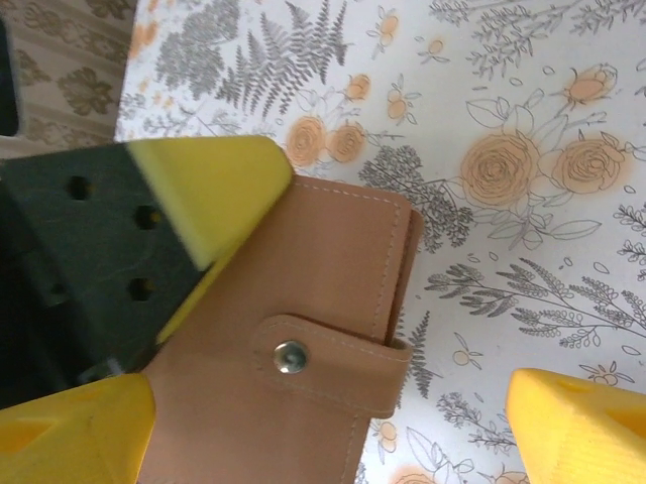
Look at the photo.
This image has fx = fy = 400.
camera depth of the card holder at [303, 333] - 4 inches
